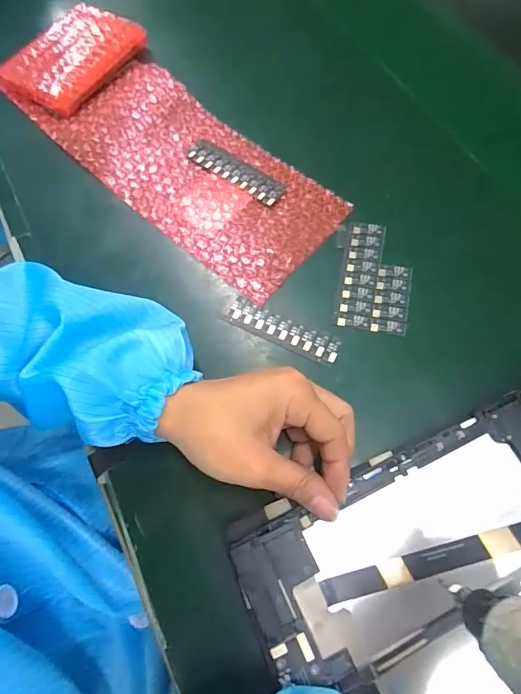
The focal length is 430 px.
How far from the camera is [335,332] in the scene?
0.323m

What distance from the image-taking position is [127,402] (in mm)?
241

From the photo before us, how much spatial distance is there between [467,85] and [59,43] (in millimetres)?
917

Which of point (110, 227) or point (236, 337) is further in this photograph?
point (110, 227)

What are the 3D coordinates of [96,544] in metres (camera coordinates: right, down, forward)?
(-0.121, 0.145, 0.315)

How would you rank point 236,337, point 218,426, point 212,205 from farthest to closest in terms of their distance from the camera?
point 212,205, point 236,337, point 218,426

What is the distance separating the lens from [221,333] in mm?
329

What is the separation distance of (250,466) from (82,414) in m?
0.095

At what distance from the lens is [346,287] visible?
1.096 ft

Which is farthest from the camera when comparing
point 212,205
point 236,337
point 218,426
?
point 212,205

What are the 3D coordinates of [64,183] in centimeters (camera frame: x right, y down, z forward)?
(-17.9, -14.9, 38.9)

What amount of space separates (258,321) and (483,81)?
3.253 feet

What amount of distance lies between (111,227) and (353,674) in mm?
360

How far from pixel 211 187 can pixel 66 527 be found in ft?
0.966

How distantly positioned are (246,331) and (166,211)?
133 millimetres

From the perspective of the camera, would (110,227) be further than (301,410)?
Yes

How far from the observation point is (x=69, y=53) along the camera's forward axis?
419mm

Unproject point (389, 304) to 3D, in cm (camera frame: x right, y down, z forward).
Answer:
(9.9, -3.2, 32.7)

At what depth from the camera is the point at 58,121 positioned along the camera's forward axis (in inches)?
16.27

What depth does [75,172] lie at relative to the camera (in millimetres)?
392

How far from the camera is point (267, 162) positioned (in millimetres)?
379

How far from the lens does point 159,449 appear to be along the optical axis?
0.993ft

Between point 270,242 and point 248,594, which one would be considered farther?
point 270,242
